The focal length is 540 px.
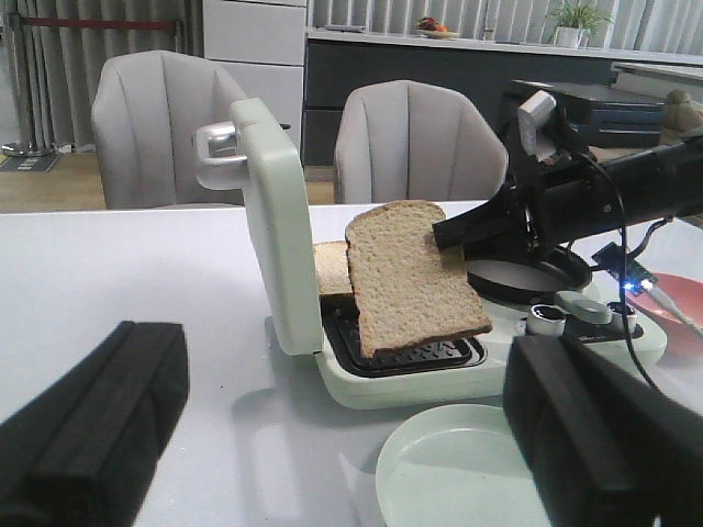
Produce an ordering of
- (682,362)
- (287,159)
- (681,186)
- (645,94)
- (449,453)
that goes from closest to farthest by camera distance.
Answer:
(287,159) < (681,186) < (449,453) < (682,362) < (645,94)

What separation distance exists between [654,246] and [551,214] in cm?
60.5

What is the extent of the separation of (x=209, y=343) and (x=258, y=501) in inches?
8.01

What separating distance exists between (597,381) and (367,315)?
1.177 feet

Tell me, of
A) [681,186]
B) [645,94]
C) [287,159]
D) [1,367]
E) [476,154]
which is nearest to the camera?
[287,159]

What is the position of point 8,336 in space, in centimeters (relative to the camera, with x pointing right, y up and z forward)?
(-34.4, -9.7, 54.2)

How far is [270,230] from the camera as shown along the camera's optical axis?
35.3cm

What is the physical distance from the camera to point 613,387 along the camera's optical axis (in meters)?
0.084

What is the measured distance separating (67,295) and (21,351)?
10.9 centimetres

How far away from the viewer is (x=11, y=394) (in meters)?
0.467

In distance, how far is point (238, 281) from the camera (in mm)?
684

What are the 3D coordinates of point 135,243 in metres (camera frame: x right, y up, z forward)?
(-0.305, -0.006, 0.763)

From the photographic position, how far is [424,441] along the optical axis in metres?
0.441

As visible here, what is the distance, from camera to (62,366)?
1.660 ft

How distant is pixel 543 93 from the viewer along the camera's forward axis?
1.441ft

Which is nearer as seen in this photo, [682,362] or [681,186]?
[681,186]

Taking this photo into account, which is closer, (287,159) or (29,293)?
(287,159)

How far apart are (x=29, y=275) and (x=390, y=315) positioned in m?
0.476

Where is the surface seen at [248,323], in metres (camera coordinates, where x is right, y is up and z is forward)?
(-0.115, -0.093, 0.597)

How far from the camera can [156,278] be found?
67.6cm

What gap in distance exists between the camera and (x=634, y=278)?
1.557 feet

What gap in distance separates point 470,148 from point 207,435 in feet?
3.851

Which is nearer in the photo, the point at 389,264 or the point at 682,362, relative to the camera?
the point at 389,264
